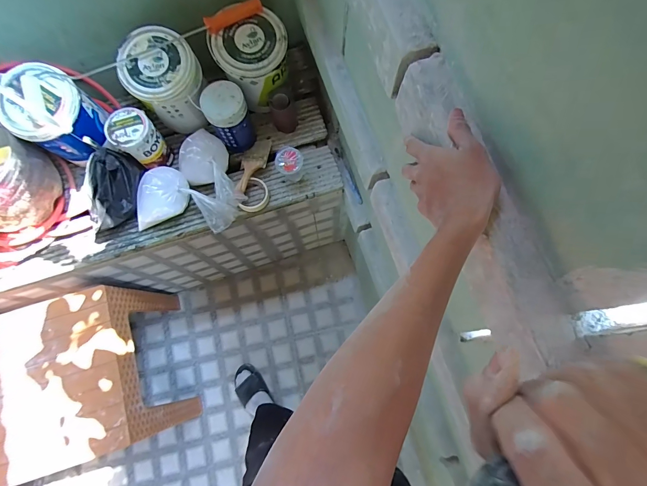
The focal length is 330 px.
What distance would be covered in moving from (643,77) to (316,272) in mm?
1296

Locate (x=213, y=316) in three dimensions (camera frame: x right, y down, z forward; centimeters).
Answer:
(-47.8, 32.1, 141.4)

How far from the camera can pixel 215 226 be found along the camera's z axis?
91.0 cm

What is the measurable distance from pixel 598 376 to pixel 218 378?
1.405 metres

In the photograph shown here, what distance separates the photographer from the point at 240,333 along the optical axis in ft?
4.521

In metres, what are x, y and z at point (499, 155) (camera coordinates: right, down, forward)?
(0.178, -0.087, 0.338)

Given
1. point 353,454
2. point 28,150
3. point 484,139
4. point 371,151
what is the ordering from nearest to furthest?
point 353,454
point 484,139
point 371,151
point 28,150

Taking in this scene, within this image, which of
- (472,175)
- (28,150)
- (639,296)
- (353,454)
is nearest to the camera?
(353,454)

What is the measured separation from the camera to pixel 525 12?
10.77 inches

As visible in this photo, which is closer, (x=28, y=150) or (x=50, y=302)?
(x=28, y=150)

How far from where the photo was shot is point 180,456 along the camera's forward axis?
48.16 inches

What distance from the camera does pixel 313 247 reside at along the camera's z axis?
144.7 cm

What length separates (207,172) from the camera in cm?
89.5

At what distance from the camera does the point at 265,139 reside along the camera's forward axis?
101.6cm

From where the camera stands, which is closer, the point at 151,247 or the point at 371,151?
the point at 371,151

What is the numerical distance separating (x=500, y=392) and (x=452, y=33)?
1.207ft

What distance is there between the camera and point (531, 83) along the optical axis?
0.283 metres

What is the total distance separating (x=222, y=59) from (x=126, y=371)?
2.847 ft

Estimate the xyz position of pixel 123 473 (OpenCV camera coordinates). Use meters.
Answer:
(-0.737, 0.852, 1.177)

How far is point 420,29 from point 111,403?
106.4 cm

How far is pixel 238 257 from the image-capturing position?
49.58 inches

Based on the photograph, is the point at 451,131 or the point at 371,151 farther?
the point at 371,151

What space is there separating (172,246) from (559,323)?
3.116 feet
